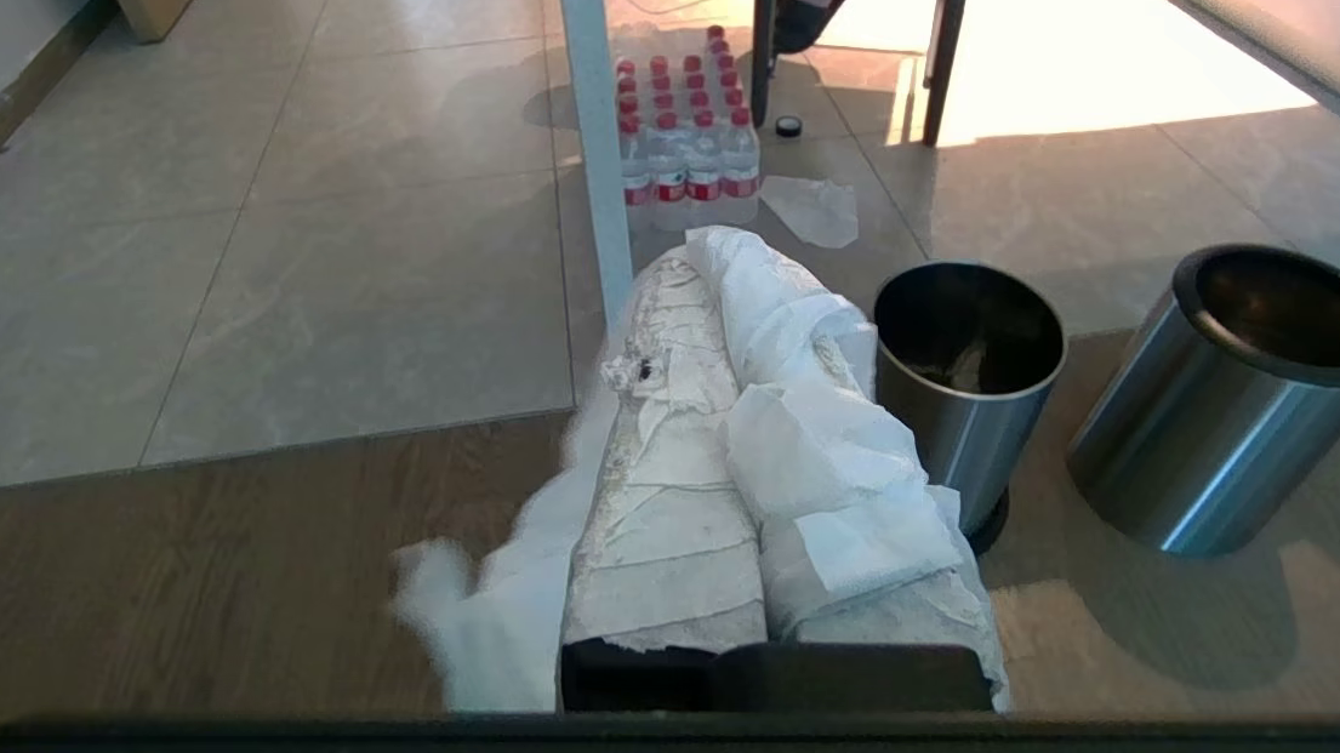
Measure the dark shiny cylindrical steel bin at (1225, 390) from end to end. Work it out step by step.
Real size ≈ 36.5 cm
Edge pixels: (1109, 522), (1333, 268)
Apparent size = √((1333 - 1109)² + (522 - 268)²) = 339 px
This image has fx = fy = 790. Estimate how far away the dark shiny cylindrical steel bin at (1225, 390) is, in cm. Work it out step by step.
Distance from the camera = focal length · real size / apparent size = 790 · 36.5 / 339 = 85.1 cm
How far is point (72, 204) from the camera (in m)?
1.533
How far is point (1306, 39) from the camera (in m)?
1.632
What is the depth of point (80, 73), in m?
1.950
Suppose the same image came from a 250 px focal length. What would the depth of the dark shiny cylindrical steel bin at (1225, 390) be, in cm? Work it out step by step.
Distance from the camera = focal length · real size / apparent size = 250 · 36.5 / 339 = 26.9 cm
